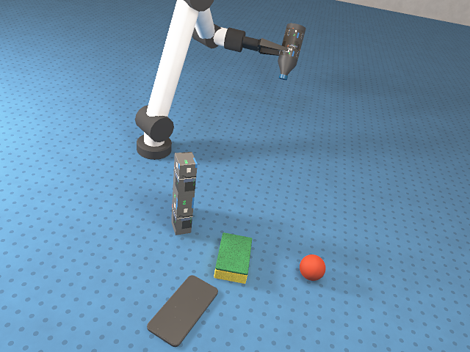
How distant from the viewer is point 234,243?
2.845ft

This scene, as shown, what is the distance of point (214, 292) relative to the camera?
2.579ft

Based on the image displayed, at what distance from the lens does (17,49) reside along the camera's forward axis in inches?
64.71

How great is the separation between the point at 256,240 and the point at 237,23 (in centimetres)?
184.9

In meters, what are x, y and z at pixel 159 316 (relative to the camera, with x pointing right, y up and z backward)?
(-0.143, -0.267, -0.728)

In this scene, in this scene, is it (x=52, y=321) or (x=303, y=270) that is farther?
(x=303, y=270)

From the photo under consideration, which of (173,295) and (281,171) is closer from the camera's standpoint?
(173,295)

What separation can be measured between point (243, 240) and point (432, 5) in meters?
3.346

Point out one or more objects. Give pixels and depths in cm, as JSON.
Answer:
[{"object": "box", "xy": [183, 192], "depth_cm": 83.6}, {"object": "sponge", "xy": [233, 258], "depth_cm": 83.1}]

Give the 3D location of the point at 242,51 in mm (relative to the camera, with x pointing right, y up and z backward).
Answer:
(40, 650, -2006)

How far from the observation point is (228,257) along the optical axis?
830 mm

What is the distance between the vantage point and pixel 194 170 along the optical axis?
2.653 feet

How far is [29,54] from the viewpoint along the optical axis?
1617 mm

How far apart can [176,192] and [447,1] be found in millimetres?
3431

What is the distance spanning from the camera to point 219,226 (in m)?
0.954

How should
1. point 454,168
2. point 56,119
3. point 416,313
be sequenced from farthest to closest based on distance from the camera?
1. point 454,168
2. point 56,119
3. point 416,313

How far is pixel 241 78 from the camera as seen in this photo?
1715 millimetres

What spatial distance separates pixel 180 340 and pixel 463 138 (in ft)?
4.550
